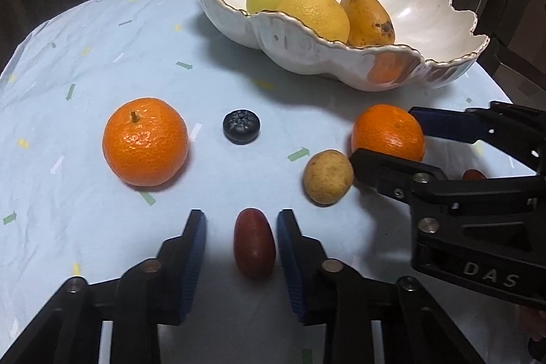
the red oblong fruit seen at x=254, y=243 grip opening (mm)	18
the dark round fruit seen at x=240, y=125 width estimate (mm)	21
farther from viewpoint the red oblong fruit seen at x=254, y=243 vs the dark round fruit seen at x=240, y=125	dark round fruit
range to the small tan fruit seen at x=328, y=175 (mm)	120
